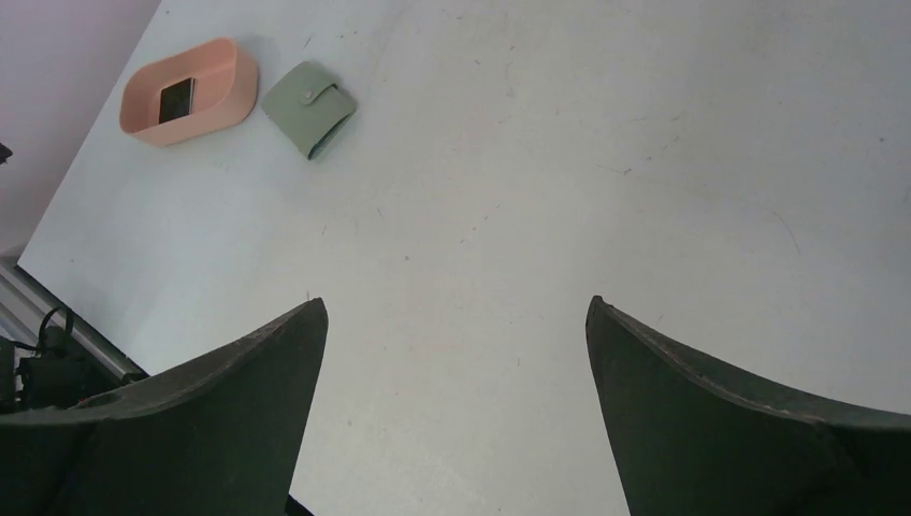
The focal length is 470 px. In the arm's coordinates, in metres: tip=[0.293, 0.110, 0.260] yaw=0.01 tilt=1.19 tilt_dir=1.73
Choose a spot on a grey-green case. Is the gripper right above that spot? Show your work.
Grey-green case: at (308, 106)
Spot straight below the gripper: (562, 357)
Offset right in the image ≈ -0.256 m
Offset up in the image ≈ 0.278 m
Image right, in the arm's axes = (cos(yaw), sin(yaw)) = (cos(0.01), sin(0.01)) = (1.000, 0.010)
Image up, in the arm's axes = (-sin(yaw), cos(yaw)) = (-0.010, 1.000)
Move = offset right * image right + offset up * image up = -0.256 * (1.000, 0.010) + 0.278 * (-0.010, 1.000) = (-0.259, 0.275) m
Goal = tip + move = (0.293, 0.110) + (-0.259, 0.275) = (0.034, 0.385) m
Length of the move = sqrt((-0.259)^2 + 0.275^2) = 0.378 m
Lined up (within 0.02 m)? 0.378 >= 0.02, so no
